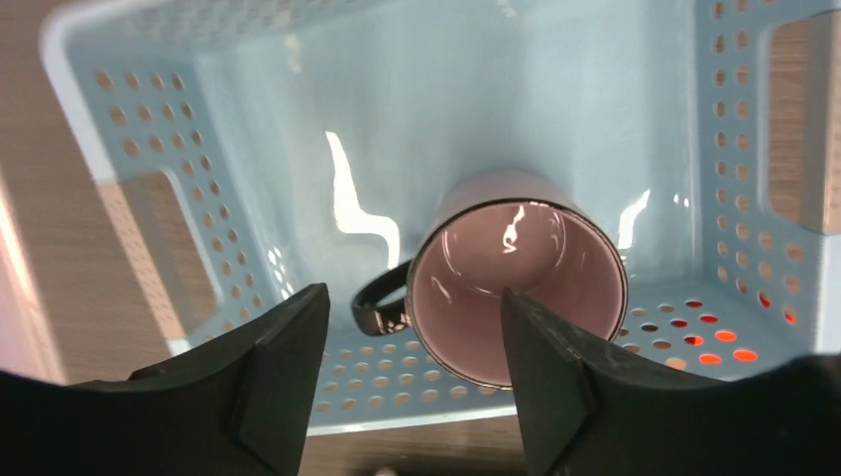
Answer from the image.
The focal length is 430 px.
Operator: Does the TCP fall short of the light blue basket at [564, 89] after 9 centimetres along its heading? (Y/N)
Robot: Y.
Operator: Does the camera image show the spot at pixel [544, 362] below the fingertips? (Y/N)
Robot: Y.
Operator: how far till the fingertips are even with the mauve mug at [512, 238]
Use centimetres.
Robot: 8.0 centimetres.
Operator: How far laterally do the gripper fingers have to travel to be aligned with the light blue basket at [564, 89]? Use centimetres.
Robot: Maybe 8.1 centimetres to the right.
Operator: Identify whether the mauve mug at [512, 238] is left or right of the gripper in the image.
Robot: Right, no doubt.
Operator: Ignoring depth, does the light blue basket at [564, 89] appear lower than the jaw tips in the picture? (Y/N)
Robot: N.
